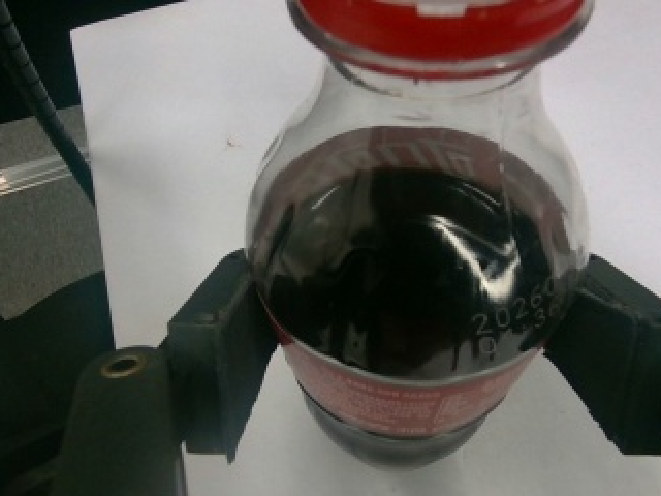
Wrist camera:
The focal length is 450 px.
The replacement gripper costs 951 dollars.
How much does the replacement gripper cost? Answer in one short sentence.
The replacement gripper costs 951 dollars.

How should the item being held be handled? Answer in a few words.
Keep upright, don't squeeze hard.

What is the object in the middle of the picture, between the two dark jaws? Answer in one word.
Bottle

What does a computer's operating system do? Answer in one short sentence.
It manages the computer's hardware and lets other programs run.

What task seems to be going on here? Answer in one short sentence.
A gripper is grasping a bottle of dark soda.

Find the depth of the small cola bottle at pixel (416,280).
Around 67 millimetres

